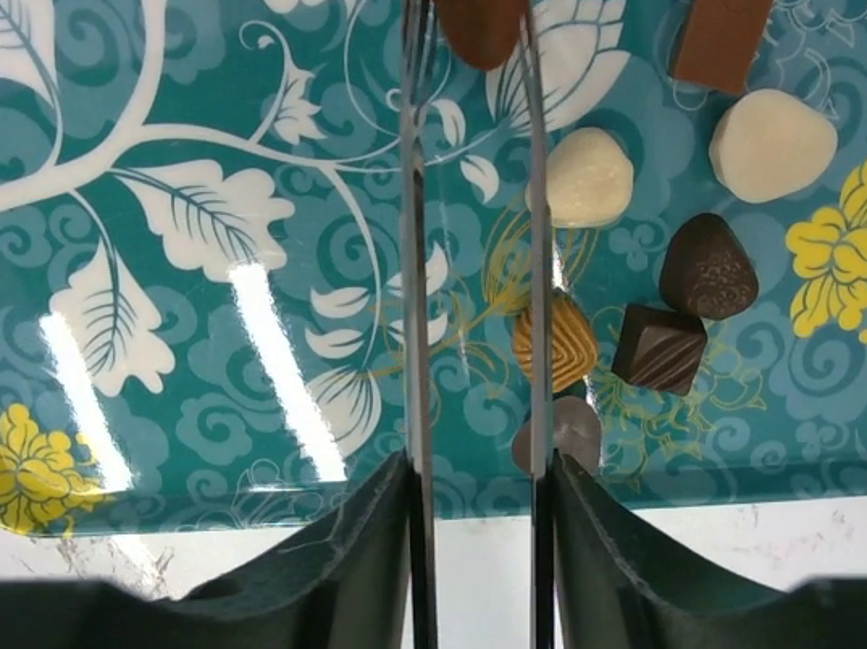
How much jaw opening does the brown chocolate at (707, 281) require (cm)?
2.9 cm.
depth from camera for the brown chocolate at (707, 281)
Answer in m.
0.201 m.
